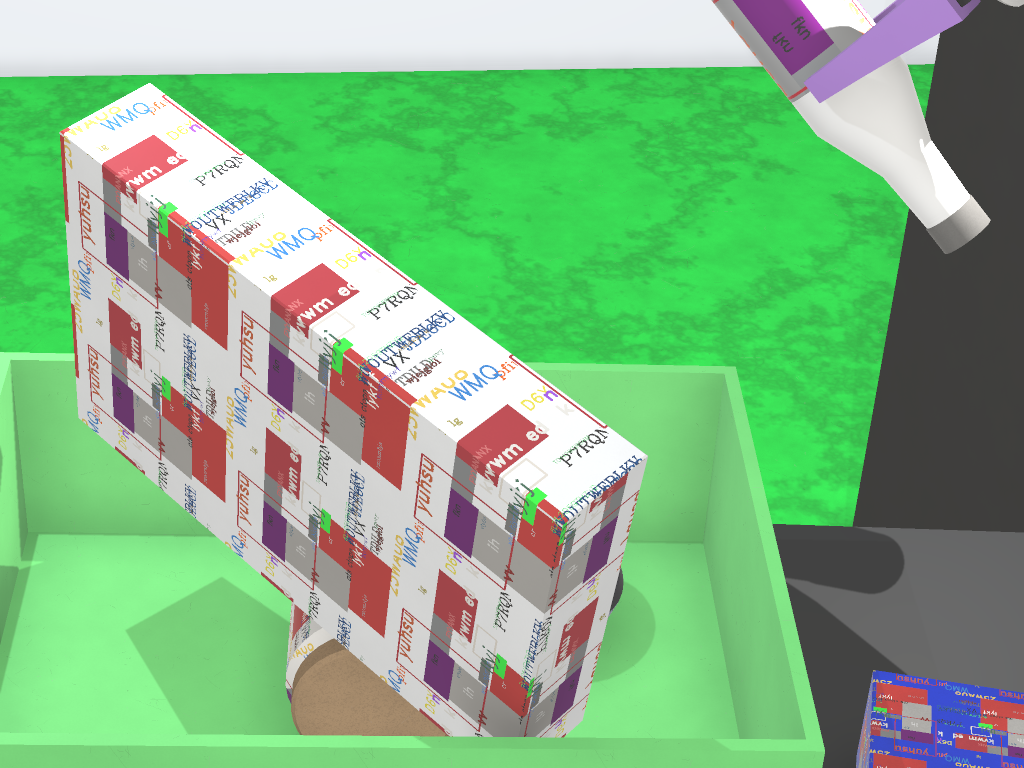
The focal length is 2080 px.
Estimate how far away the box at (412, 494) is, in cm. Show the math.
Real size ≈ 30.9 cm
Endpoints: (66, 234), (602, 636)
Size in pixels = √((602 − 66)² + (636 − 234)²) = 670 px
Depth = focal length × real size ÷ size in pixels = 2080 × 30.9 ÷ 670 = 95.9 cm
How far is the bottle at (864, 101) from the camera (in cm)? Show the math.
Real size ≈ 5.7 cm
Endpoints: (820, 136), (907, 68)
Size in pixels = √((907 − 820)² + (136 − 68)²) = 110 px
Depth = focal length × real size ÷ size in pixels = 2080 × 5.7 ÷ 110 = 107.8 cm
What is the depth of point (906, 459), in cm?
214.7
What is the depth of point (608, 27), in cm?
342.3
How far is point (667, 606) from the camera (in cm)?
115.1
